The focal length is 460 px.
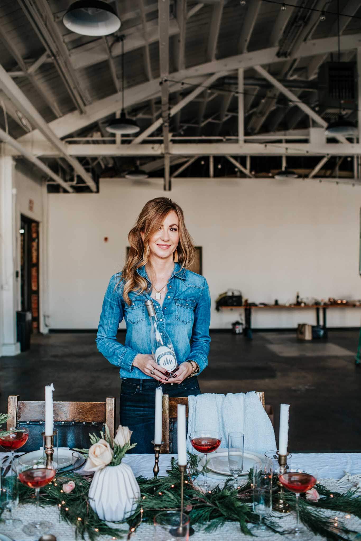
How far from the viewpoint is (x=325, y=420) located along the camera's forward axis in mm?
4469

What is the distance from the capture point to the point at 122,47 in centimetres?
605

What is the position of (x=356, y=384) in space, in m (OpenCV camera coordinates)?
(2.27, 1.47, 5.91)

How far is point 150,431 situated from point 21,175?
28.0 ft

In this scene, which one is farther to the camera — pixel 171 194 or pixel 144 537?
pixel 171 194

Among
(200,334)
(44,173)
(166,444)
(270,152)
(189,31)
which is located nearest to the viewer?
(166,444)

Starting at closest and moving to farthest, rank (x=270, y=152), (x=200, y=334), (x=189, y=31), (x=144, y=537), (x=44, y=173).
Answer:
1. (x=144, y=537)
2. (x=200, y=334)
3. (x=189, y=31)
4. (x=270, y=152)
5. (x=44, y=173)

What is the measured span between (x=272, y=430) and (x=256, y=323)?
32.1ft

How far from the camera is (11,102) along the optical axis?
6797 millimetres

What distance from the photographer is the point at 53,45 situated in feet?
16.7

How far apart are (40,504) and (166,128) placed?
6.61 meters

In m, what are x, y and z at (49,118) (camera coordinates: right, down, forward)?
(-2.31, -2.67, 8.07)

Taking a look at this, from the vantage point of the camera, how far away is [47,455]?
1273 millimetres

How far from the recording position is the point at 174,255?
2129 mm

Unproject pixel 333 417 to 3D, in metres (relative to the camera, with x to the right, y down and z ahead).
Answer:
(1.52, 1.46, 4.57)

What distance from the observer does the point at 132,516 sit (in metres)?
1.17

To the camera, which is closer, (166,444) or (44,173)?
(166,444)

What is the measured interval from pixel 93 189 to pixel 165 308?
9.51 m

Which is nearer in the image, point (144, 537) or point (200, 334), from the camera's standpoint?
point (144, 537)

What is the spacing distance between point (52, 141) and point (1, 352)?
3714 mm

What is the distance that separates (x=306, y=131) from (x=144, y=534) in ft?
33.9

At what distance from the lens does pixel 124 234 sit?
36.9 feet

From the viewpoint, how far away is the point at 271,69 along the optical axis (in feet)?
28.9
